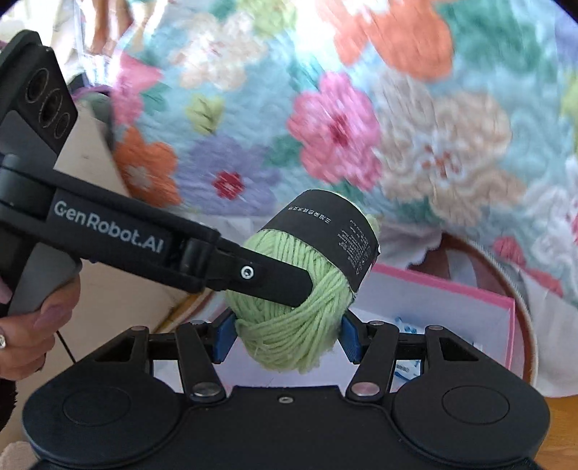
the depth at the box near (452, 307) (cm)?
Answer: I'd estimate 26.4 centimetres.
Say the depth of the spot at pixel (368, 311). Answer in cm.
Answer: Its depth is about 36.5 centimetres.
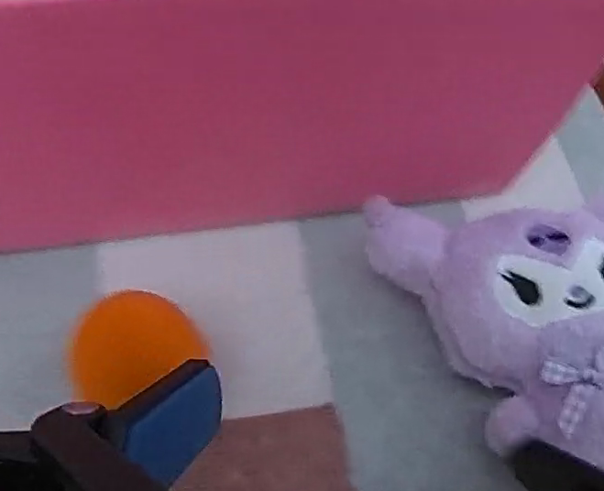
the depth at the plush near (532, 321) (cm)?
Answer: I'd estimate 18.9 centimetres.
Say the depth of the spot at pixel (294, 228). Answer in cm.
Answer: Its depth is about 23.2 centimetres.
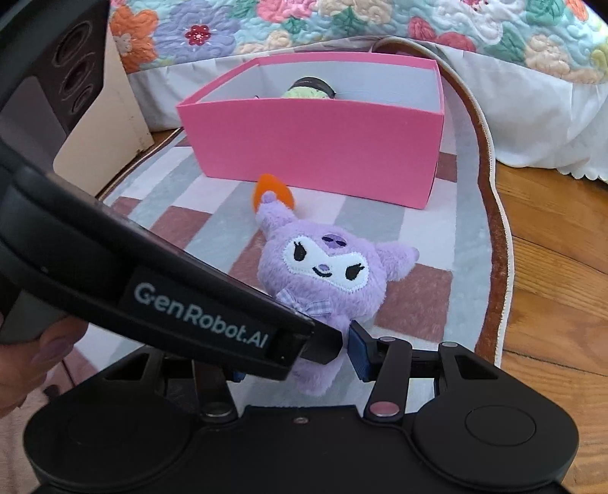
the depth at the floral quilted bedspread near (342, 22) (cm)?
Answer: I'd estimate 31.2 centimetres.
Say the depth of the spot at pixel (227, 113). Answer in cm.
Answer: Its depth is about 25.1 centimetres.
